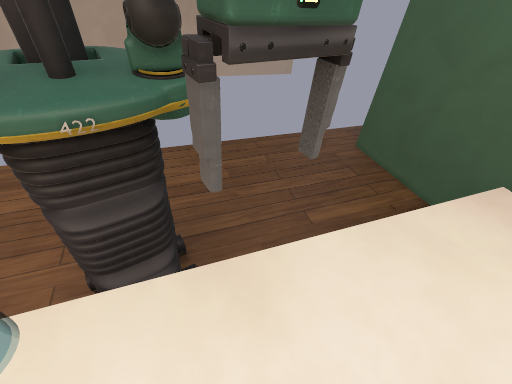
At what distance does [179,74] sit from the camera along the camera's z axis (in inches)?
22.53

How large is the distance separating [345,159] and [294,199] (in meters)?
0.842

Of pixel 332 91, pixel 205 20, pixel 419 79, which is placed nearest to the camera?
pixel 205 20

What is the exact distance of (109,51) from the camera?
0.687 metres

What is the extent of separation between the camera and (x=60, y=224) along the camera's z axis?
0.589 m

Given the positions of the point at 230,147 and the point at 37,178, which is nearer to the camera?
the point at 37,178

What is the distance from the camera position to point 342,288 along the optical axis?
0.536 m

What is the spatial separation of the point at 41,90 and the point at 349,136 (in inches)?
108.79

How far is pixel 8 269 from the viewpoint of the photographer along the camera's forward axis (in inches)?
51.49

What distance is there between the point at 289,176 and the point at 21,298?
5.949 ft

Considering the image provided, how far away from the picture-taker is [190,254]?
1.458 meters

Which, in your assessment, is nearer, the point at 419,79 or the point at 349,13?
the point at 349,13

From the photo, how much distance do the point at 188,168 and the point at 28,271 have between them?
1.186 meters

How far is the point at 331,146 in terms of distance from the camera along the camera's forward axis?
2.567 metres

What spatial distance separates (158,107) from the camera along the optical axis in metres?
0.521

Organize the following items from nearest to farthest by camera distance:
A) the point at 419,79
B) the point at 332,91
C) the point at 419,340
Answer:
the point at 332,91
the point at 419,340
the point at 419,79

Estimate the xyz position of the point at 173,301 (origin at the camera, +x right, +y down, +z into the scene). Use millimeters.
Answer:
(-163, 216, 489)

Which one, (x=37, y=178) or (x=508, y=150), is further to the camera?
(x=508, y=150)

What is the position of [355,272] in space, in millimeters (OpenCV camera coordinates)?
(229, 185, 569)

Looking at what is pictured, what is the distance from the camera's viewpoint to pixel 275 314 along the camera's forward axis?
19.06 inches

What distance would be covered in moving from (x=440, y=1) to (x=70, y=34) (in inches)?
85.08

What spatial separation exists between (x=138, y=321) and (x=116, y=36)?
4.047 metres

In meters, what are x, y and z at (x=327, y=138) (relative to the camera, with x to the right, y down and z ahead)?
(0.779, -0.583, 2.696)
